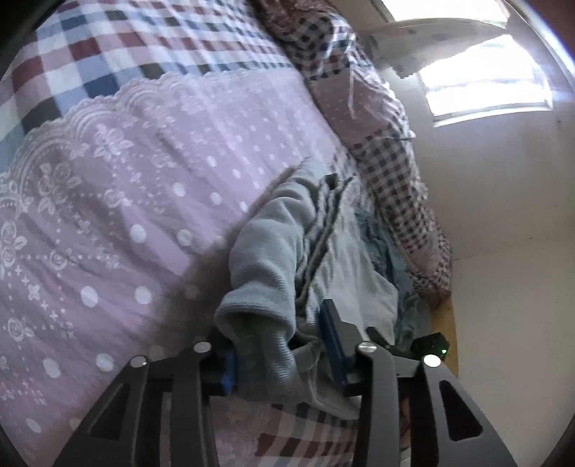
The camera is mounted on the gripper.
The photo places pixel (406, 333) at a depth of 539 millimetres.
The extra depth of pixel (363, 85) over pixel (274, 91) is 211 millimetres.
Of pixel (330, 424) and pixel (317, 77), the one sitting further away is pixel (317, 77).
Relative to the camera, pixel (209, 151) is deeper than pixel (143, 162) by 49 millimetres.
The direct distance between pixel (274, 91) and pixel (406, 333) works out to 675 millimetres.
